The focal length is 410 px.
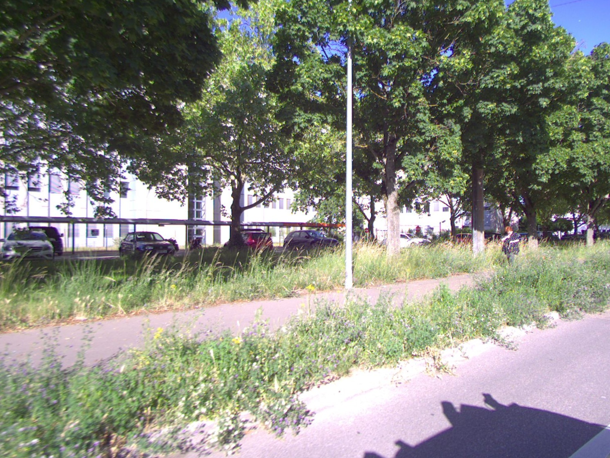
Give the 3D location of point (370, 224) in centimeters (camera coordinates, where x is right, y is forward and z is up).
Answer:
(486, 3023, 35)

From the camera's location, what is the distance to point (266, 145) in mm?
16412

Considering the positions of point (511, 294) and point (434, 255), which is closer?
point (511, 294)

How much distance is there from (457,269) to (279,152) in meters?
8.00

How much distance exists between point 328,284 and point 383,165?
16.8ft

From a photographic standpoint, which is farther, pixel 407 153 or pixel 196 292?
pixel 407 153

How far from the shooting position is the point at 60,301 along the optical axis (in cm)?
635

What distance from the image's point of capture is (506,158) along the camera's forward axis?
58.4 ft

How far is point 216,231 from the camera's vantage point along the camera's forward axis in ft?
183

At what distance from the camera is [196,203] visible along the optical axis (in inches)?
2167

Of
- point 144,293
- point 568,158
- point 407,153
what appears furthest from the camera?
point 568,158

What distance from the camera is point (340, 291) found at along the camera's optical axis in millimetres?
8819

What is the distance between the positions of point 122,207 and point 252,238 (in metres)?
29.5

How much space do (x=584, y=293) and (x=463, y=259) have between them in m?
4.94

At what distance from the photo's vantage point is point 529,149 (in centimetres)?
1355

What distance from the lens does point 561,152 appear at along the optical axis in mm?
16688

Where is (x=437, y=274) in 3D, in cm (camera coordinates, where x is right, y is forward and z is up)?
(392, 1194, -128)

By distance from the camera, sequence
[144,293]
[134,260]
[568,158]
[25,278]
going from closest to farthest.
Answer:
[144,293] → [25,278] → [134,260] → [568,158]

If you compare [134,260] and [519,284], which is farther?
[134,260]

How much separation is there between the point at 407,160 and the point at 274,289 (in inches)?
218

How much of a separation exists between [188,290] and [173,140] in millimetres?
11202

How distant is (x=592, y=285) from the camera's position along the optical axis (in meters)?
8.06

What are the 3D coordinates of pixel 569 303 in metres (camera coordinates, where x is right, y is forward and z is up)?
(4.58, 6.93, -1.24)
